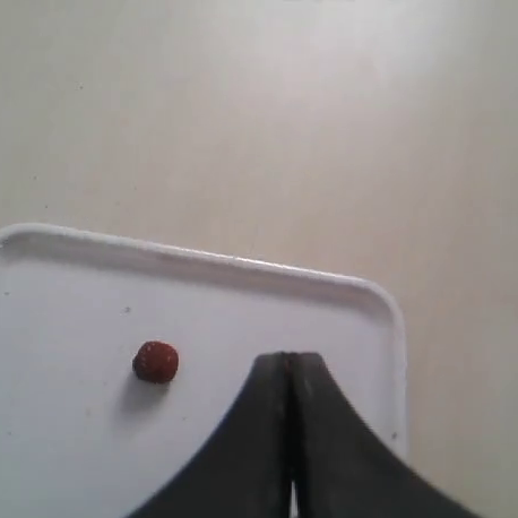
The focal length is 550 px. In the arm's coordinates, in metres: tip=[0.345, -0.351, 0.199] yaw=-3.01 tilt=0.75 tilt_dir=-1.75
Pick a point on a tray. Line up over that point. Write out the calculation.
Tray: at (45, 441)
Where the gripper would land: (177, 427)
Error right in the picture ≈ -0.068 m
Error up in the picture ≈ -0.008 m
Picture right, in the arm's axes = (cos(yaw), sin(yaw)) = (cos(-3.01), sin(-3.01)) = (-0.991, -0.131)
Picture up, in the arm's axes = (-sin(yaw), cos(yaw)) = (0.131, -0.991)
Move = error right × picture right + error up × picture up = -0.068 × (-0.991, -0.131) + (-0.008) × (0.131, -0.991) = (0.066, 0.017) m
Goal = tip + move = (0.345, -0.351) + (0.066, 0.017) = (0.411, -0.334) m
Length of the move = √(0.066² + 0.017²) = 0.068 m
Lined up before moving (within 0.02 m)? 0.068 ≥ 0.02, so no
